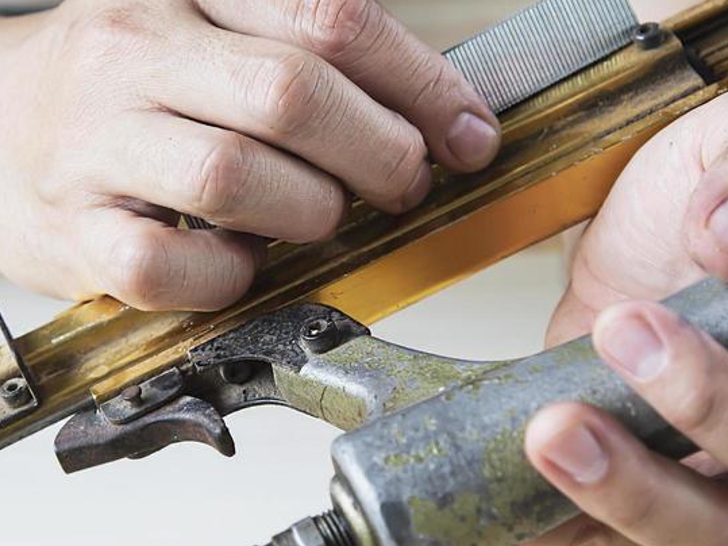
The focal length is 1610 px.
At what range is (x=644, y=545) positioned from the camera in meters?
0.40

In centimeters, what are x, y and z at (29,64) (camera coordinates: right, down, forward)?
(-10, -6, 47)

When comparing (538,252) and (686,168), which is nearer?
(686,168)

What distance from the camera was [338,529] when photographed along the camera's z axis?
1.16 ft

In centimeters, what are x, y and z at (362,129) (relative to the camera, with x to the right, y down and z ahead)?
(0, -4, 40)

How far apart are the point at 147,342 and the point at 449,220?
9 centimetres

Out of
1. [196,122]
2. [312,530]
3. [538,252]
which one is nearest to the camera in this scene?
[312,530]

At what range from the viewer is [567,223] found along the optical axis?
0.45 meters

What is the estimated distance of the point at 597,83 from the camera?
1.41 ft

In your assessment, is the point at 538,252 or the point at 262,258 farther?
the point at 538,252

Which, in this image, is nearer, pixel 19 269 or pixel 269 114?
pixel 269 114

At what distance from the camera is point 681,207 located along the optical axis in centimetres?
43

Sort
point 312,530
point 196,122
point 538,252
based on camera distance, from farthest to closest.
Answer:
1. point 538,252
2. point 196,122
3. point 312,530

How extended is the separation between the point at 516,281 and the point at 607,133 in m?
0.20

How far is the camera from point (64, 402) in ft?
1.33

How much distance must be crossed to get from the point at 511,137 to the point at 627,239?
0.05 m

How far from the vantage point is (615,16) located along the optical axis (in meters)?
0.43

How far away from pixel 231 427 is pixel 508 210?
244 millimetres

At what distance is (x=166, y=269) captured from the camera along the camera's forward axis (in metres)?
0.40

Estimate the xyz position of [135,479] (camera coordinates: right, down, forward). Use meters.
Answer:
(-0.09, 0.08, 0.65)

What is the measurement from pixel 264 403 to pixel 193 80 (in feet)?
0.28

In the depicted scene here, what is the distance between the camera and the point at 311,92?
0.40 metres

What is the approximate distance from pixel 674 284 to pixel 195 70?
0.49 ft
